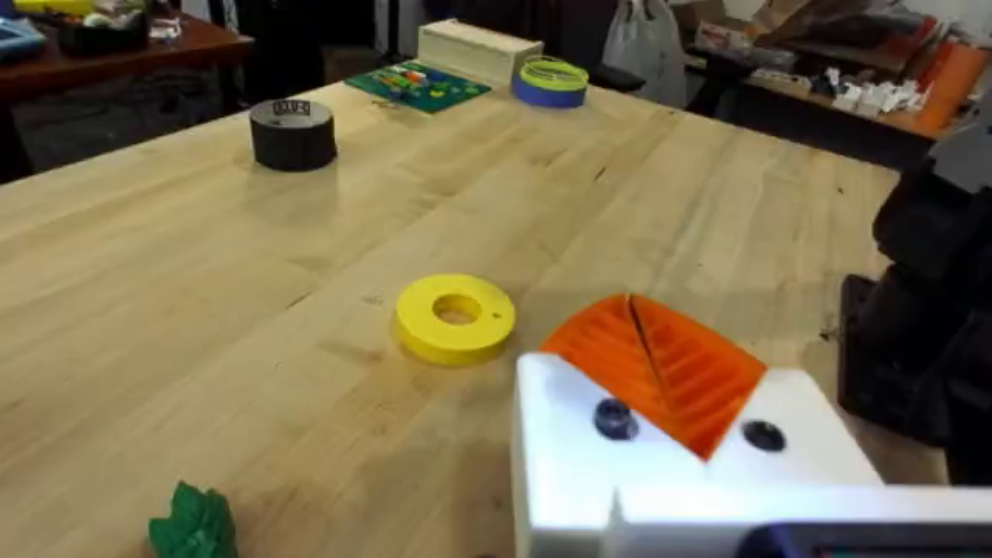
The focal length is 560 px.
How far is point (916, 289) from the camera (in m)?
0.412
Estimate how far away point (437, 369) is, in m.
0.392
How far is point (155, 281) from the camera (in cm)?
42.9
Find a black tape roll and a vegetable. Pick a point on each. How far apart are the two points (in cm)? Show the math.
Black tape roll: pixel (290, 134), depth ≈ 57.4 cm
Vegetable: pixel (194, 520), depth ≈ 26.1 cm
Gap across the image ≈ 27.0 cm
Depth gap = 57.4 − 26.1 = 31.3 cm
Distance = √(gap across the image² + depth gap²) = √(27.0² + 31.3²) = 41.3 cm
